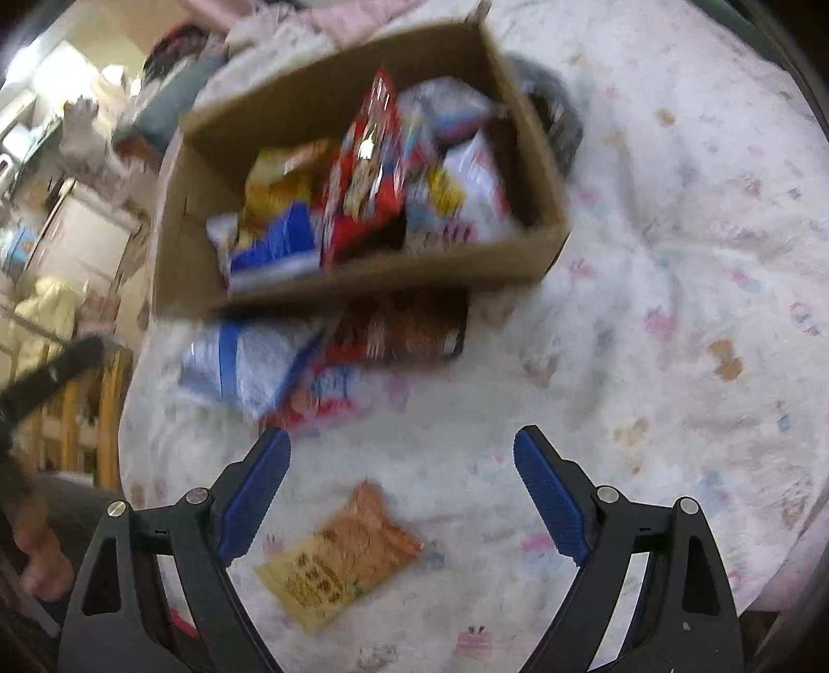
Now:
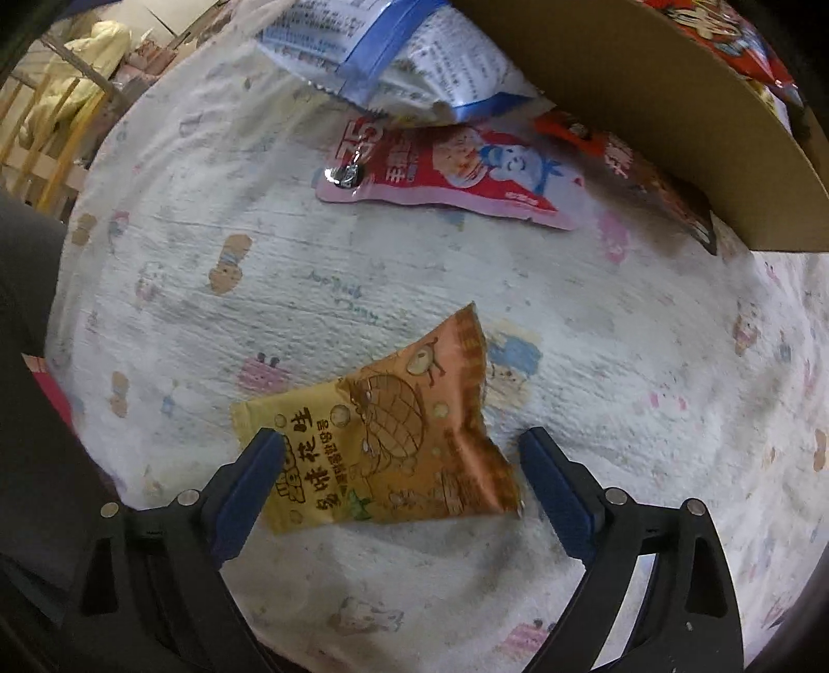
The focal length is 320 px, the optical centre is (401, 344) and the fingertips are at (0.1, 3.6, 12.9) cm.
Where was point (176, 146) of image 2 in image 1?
[171, 430]
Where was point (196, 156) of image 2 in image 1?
[187, 437]
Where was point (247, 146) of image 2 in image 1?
[211, 428]
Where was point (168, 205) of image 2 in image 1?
[187, 471]
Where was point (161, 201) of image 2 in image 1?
[181, 470]
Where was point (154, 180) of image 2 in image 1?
[169, 456]
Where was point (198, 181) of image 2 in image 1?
[196, 454]
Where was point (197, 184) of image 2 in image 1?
[197, 455]
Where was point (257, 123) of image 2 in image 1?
[208, 413]
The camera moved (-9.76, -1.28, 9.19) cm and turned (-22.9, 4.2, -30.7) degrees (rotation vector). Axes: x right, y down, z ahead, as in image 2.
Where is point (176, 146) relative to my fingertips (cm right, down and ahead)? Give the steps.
Match in image 1: (171, 430)
Lens distortion: too large to triangulate
Depth: about 15.0 cm
Right of the camera: about -15.8 cm
Down from the camera: about -13.9 cm
Offset = (right, down, depth) - fingertips = (-15.8, -13.9, 15.0) - (0.1, 3.6, 12.9) = (-15.9, -17.5, 2.1) cm
Would closing now pinch that exact spot? no
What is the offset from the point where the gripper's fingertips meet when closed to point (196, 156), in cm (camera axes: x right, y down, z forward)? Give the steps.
Match in image 1: (187, 437)
Lens distortion: too large to triangulate
Depth: about 14.4 cm
Right of the camera: about -12.9 cm
Down from the camera: about -11.8 cm
Offset = (right, down, depth) - fingertips = (-12.9, -11.8, 14.4) - (0.1, 3.6, 12.9) = (-13.0, -15.4, 1.5) cm
Would closing now pinch that exact spot? no
